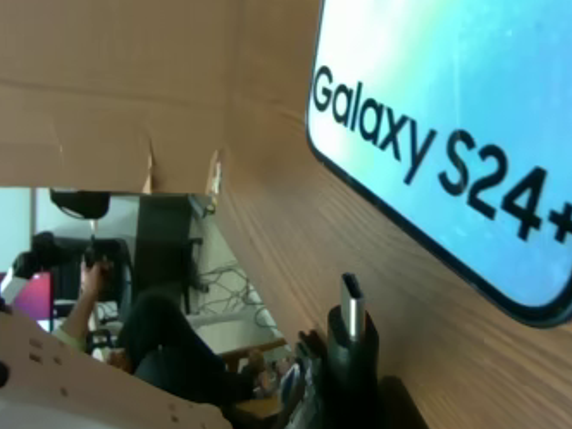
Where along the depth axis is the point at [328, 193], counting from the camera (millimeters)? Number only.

600

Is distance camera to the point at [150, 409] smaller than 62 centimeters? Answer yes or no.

yes

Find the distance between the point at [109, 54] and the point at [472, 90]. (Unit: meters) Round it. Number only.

0.84

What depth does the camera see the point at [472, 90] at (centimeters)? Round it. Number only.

6

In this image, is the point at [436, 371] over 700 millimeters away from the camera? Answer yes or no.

no

